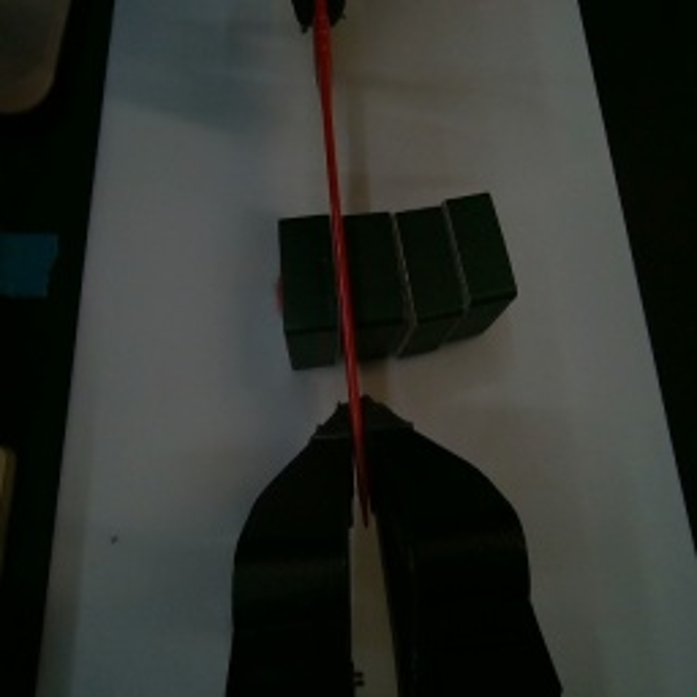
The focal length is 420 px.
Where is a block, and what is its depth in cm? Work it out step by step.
Position in the image: (434, 298)
Edges: (405, 282), (459, 280)
Size in pixels = √((459 - 405)² + (282 - 280)²) = 54 px
True size ≈ 1.9 cm
Distance from the camera = focal length · true size / size in pixels = 420 · 1.9 / 54 = 14.8 cm
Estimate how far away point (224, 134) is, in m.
0.198
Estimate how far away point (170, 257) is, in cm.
18.0
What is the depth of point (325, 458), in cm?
9.8
